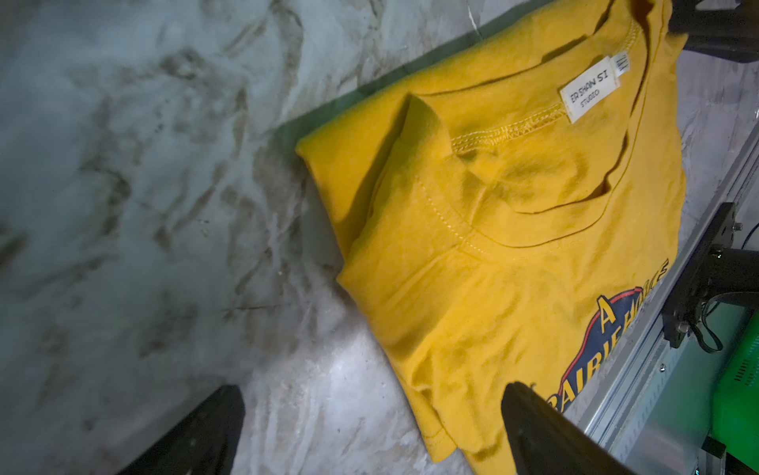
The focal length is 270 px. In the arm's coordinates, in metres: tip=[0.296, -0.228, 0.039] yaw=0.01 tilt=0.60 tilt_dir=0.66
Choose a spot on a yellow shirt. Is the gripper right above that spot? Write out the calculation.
Yellow shirt: at (504, 216)
Spot straight below the gripper: (348, 359)
Error right in the image ~ 0.068 m
Error up in the image ~ 0.058 m
Image right, in the arm's axes = (cos(yaw), sin(yaw)) = (cos(0.01), sin(0.01)) = (1.000, 0.010)
Image up, in the arm's axes = (-sin(yaw), cos(yaw)) = (-0.010, 1.000)
Move = error right * image right + error up * image up = 0.068 * (1.000, 0.010) + 0.058 * (-0.010, 1.000) = (0.067, 0.059) m
Goal = tip + move = (0.296, -0.228) + (0.067, 0.059) = (0.363, -0.169) m
Distance to move = sqrt(0.067**2 + 0.059**2) = 0.089 m
Lined up (within 0.02 m)? 0.089 >= 0.02, so no
